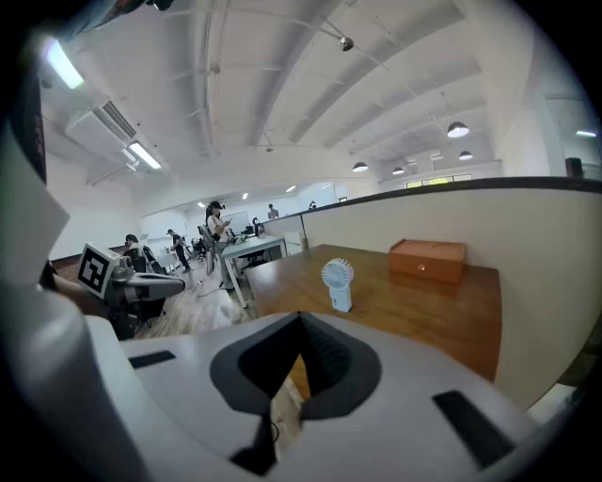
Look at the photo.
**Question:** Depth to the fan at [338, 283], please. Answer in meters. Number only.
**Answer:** 0.32

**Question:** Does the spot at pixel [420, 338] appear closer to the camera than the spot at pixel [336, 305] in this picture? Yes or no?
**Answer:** yes

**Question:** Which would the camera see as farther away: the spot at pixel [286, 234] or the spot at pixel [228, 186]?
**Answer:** spot at pixel [228, 186]

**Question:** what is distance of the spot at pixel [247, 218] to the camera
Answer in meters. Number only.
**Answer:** 5.21

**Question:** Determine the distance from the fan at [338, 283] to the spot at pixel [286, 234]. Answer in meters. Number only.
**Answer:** 1.23

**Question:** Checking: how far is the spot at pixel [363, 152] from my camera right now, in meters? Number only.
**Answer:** 5.02

